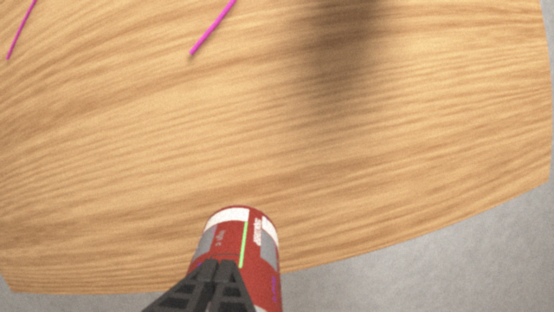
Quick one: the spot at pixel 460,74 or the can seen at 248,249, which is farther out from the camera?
the spot at pixel 460,74
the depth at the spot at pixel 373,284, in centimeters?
About 135 cm from the camera.
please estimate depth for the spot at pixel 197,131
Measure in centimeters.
It's roughly 22 cm from the lens.
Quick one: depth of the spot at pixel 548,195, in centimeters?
I'd say 128 cm.
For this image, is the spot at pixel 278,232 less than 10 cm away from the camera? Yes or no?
no
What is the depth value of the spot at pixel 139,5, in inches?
It's 8 in away.
